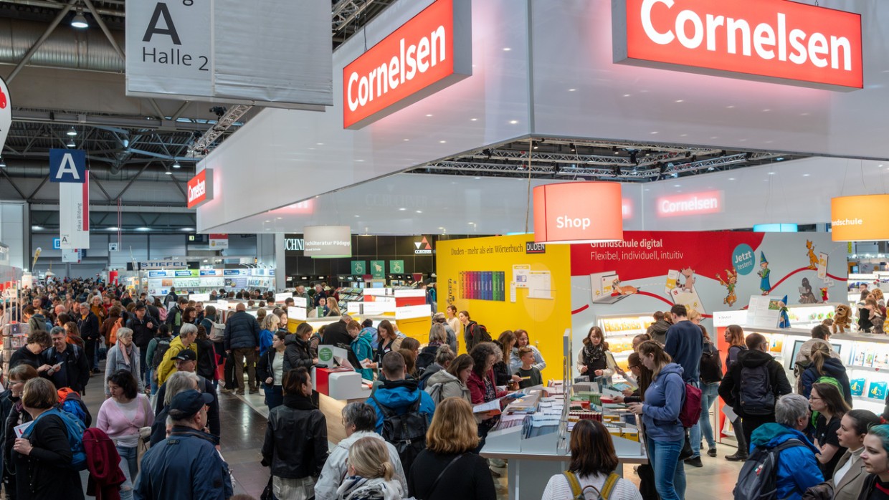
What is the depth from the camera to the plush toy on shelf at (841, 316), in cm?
787.9
